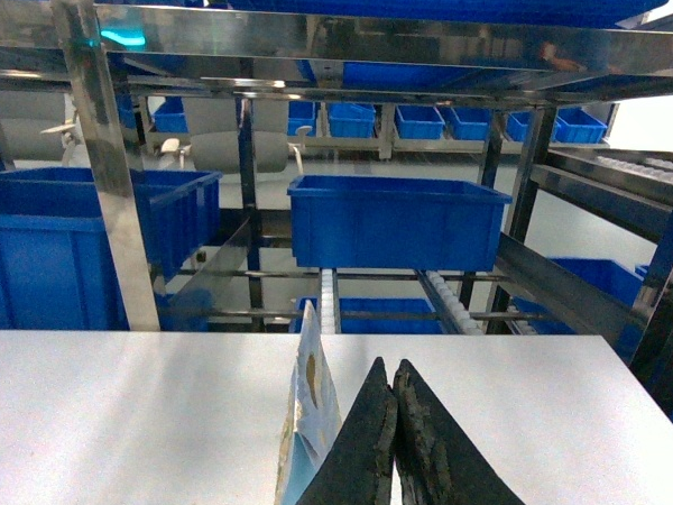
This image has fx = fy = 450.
depth to the surface at (462, 17)	0.416 m
the surface at (29, 245) distance from lens	0.571 m
farthest of the surface at (660, 164) and the surface at (330, 239)	the surface at (660, 164)
the surface at (367, 475) z-depth	0.064 m
